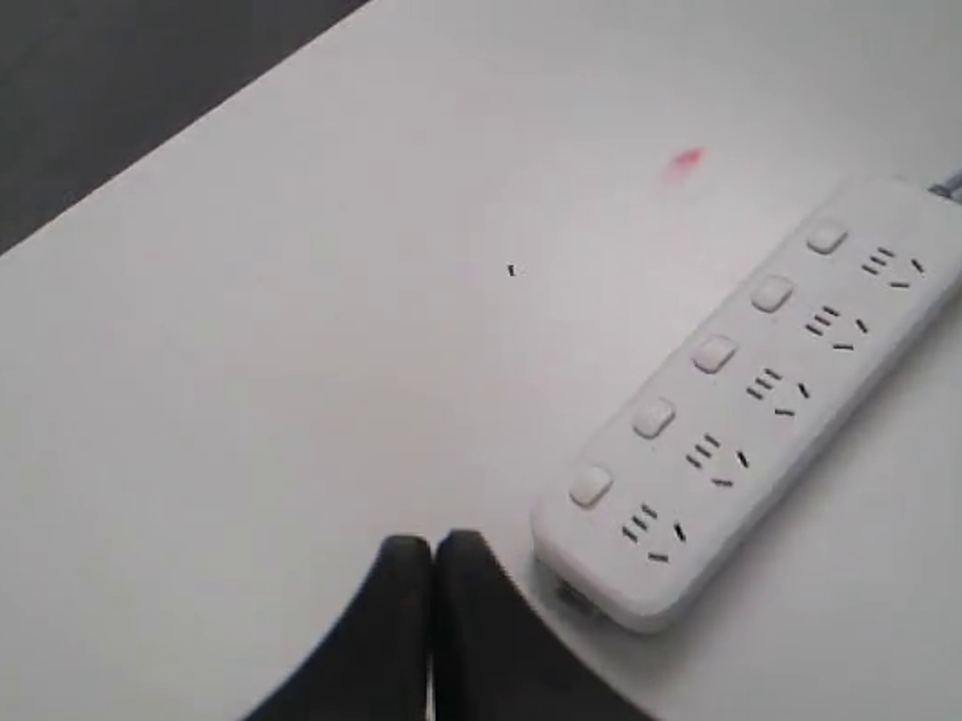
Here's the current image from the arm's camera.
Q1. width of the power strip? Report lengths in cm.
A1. Around 7.4 cm.

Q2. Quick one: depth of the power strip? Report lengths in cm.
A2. Around 38.8 cm.

